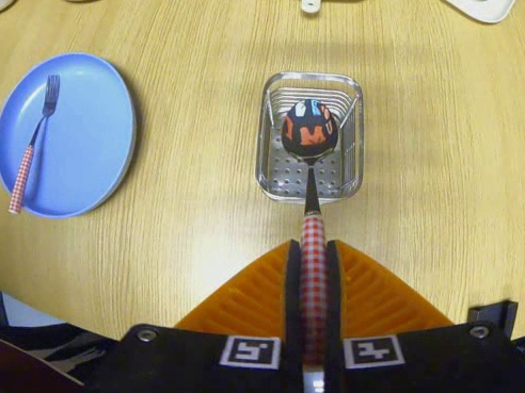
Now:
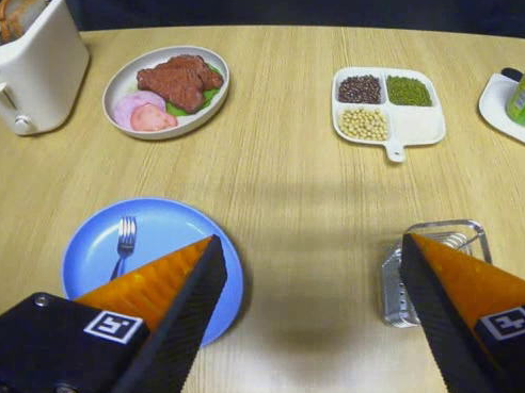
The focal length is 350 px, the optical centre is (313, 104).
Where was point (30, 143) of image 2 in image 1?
out of view
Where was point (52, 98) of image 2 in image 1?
out of view
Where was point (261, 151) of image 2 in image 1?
[180, 3]
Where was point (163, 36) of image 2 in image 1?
out of view
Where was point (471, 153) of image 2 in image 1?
[401, 15]
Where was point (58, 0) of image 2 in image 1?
out of view
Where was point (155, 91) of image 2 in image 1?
out of view
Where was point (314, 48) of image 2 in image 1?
out of view
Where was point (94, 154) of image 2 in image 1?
[35, 24]
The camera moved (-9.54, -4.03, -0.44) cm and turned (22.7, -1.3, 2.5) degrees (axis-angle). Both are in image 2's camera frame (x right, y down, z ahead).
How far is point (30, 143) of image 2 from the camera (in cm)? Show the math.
Match in image 1: out of view, so can't triangulate
Depth by eye ≈ 42.0 cm
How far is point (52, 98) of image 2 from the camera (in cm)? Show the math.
Match in image 1: out of view, so can't triangulate
Depth by eye ≈ 41.7 cm
